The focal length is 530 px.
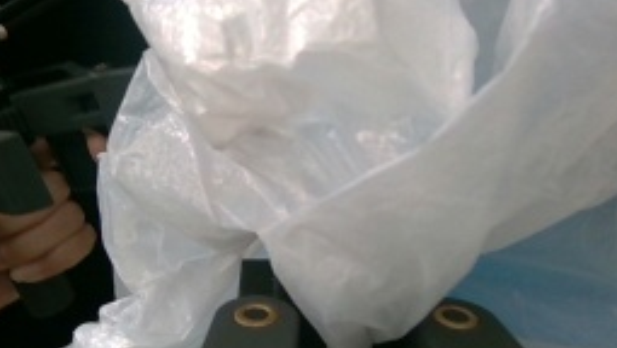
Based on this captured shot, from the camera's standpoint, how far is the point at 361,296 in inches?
3.13

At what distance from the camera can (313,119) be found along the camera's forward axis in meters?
0.09

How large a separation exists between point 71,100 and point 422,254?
0.582 feet

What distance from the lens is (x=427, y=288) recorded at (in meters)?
0.08

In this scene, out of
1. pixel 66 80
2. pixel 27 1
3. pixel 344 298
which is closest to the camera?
pixel 344 298

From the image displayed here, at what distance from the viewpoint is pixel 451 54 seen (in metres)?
0.09

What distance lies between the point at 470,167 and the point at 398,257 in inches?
0.68

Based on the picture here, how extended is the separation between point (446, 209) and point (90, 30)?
889 mm

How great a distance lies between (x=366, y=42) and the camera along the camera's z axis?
0.09 m

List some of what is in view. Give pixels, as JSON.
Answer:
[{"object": "bag", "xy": [388, 143]}]

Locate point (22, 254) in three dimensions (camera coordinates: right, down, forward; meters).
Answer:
(-0.135, 0.038, 0.238)

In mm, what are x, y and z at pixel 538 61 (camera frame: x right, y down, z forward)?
(34, -17, 82)

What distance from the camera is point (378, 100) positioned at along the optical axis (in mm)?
92

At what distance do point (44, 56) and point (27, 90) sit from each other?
2.316 ft

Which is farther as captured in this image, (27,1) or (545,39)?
(27,1)

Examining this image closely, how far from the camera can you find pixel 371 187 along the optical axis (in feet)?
0.26

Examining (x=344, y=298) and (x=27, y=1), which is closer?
(x=344, y=298)

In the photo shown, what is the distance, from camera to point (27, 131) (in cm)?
21.7
